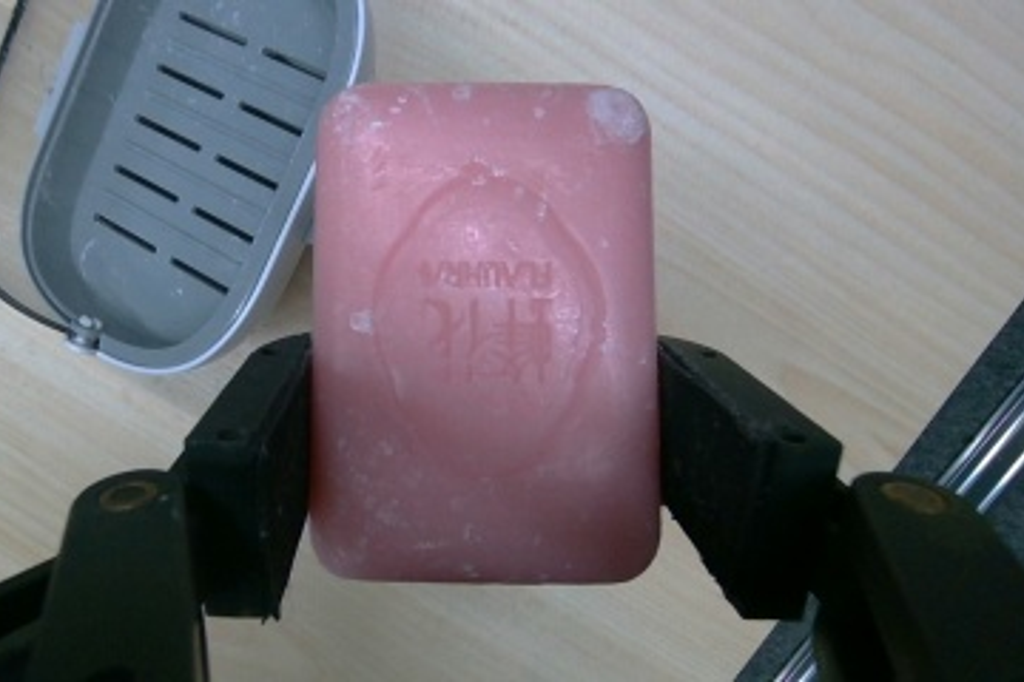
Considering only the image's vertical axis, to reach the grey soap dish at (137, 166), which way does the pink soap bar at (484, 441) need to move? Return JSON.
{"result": "up"}
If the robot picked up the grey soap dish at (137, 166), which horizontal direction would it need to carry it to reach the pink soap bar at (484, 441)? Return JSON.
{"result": "right"}
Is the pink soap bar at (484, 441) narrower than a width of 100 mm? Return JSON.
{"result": true}
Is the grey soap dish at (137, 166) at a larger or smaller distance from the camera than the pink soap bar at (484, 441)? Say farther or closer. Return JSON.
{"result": "farther"}
